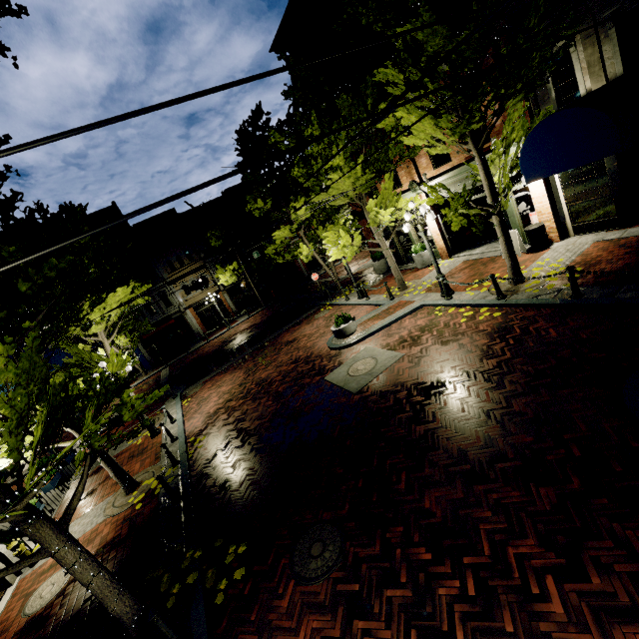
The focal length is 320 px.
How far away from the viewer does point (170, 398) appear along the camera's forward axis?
683 inches

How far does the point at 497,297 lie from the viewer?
32.0 feet

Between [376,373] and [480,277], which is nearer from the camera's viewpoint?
[376,373]

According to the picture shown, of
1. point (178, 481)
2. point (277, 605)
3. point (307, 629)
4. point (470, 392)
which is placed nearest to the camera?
point (307, 629)

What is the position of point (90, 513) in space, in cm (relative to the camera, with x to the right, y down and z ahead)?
(-707, 599, 985)

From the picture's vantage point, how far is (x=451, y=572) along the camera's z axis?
411cm

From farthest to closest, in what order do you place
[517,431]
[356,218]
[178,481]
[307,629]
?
1. [356,218]
2. [178,481]
3. [517,431]
4. [307,629]

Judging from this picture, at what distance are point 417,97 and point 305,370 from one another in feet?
34.8

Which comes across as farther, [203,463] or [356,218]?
[356,218]

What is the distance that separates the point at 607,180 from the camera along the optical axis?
9844 millimetres

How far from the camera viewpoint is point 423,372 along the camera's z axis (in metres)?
8.42

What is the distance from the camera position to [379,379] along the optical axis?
9148 mm

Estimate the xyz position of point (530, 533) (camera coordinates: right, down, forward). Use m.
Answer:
(2.70, 2.73, 4.08)

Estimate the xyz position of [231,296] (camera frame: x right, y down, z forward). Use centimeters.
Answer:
(-934, -248, 3378)

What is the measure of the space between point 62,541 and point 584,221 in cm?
1571

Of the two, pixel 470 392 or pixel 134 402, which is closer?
pixel 134 402

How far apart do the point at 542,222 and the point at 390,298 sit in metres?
6.21

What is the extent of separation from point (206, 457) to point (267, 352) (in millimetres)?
7561

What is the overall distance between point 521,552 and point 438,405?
10.6ft

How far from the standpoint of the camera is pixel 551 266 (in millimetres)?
10070

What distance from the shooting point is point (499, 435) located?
18.4ft

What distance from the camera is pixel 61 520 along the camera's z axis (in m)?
4.76

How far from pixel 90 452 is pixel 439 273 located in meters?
11.0
